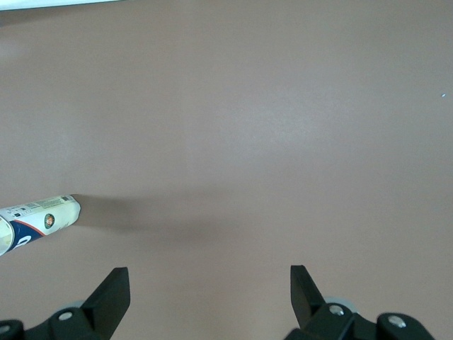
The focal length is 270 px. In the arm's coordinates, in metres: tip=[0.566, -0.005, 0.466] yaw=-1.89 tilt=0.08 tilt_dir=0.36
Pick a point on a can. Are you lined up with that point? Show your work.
Can: at (27, 222)
Spot straight below the gripper: (231, 186)
Error right in the picture ≈ -0.328 m
Error up in the picture ≈ -0.036 m
Picture right, in the arm's axes = (cos(yaw), sin(yaw)) = (cos(-1.89), sin(-1.89)) = (-0.314, -0.949)
Picture up, in the arm's axes = (-sin(yaw), cos(yaw)) = (0.949, -0.314)
Move = error right * picture right + error up * picture up = -0.328 * (-0.314, -0.949) + (-0.036) * (0.949, -0.314) = (0.069, 0.323) m
Target = tip + move = (0.566, -0.005) + (0.069, 0.323) = (0.635, 0.318) m
Distance to move = sqrt(0.069^2 + 0.323^2) = 0.330 m
Lined up (within 0.02 m)? 0.330 >= 0.02, so no
